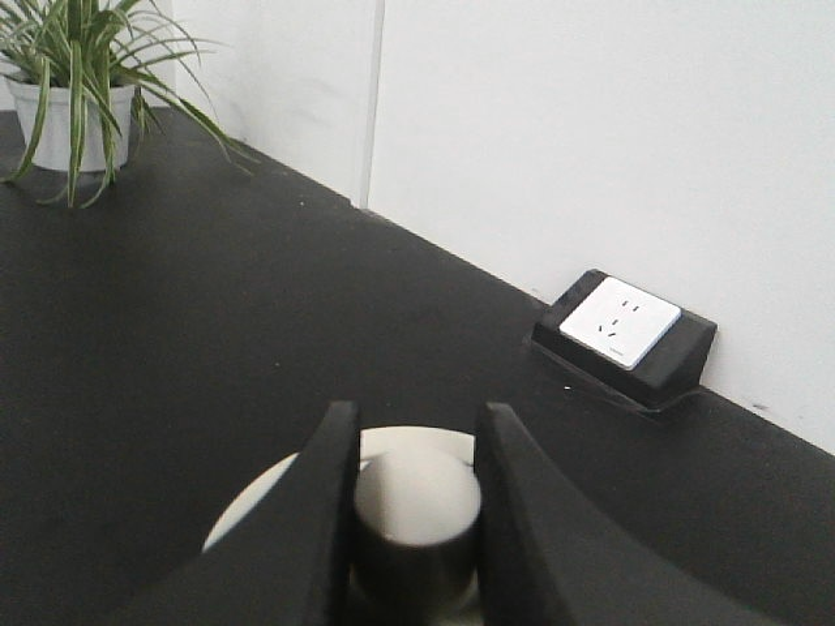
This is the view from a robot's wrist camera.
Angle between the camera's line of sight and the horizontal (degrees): 28 degrees
